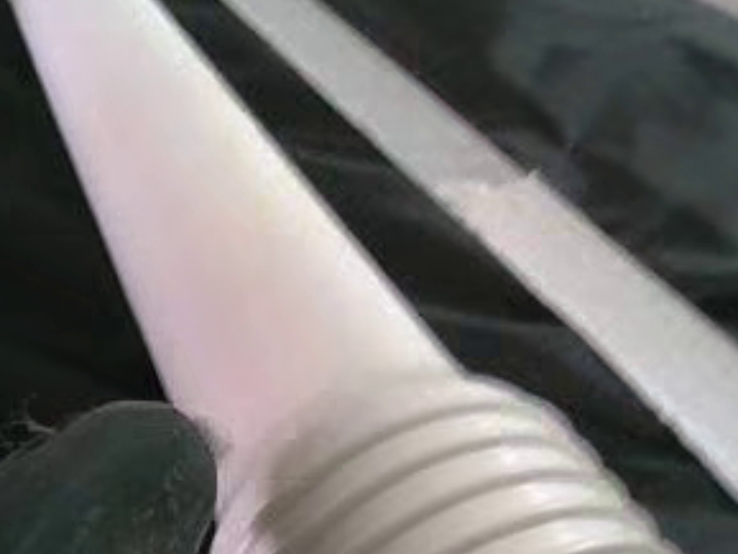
the spot at pixel (282, 407) z distance from camera = 12 centimeters
camera depth of the spot at pixel (169, 223) = 17 centimeters
the spot at pixel (3, 478) distance from lens = 8 centimeters
depth reading for the spot at pixel (379, 368) = 12 centimeters
the spot at pixel (11, 473) / the spot at pixel (445, 374) distance = 6 centimeters
camera-to-spot at pixel (11, 473) distance = 8 centimeters
Distance (the spot at pixel (282, 407), the spot at pixel (236, 264)) = 4 centimeters
